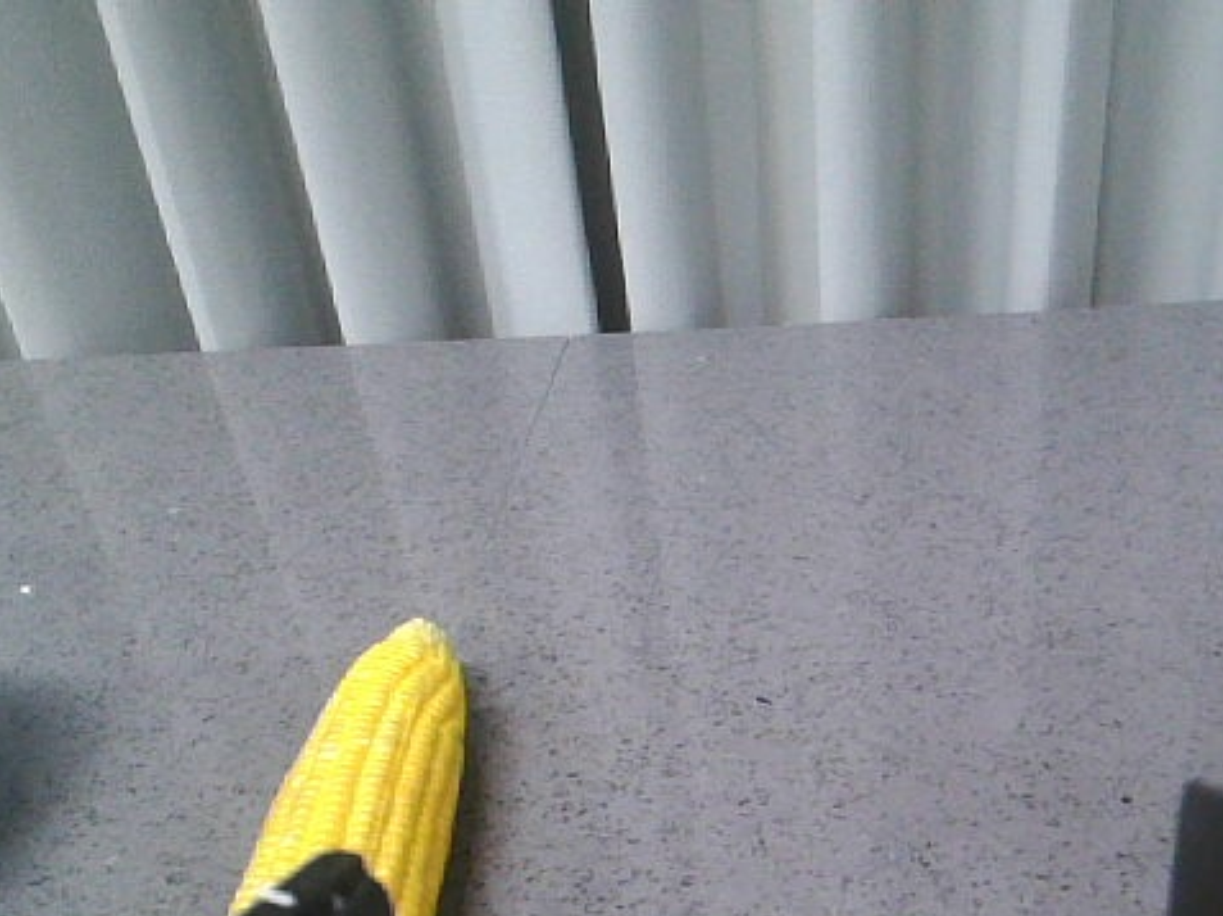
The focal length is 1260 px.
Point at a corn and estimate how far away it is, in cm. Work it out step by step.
Location: (370, 788)
Opposite edges: (290, 773), (449, 837)
Apparent size = √((449 - 290)² + (837 - 773)²) = 171 px
Physical size ≈ 4.7 cm
Depth = focal length · physical size / apparent size = 1260 · 4.7 / 171 = 34.6 cm
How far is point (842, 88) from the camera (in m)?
0.680
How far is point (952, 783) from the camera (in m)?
0.402
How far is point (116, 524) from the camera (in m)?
0.582
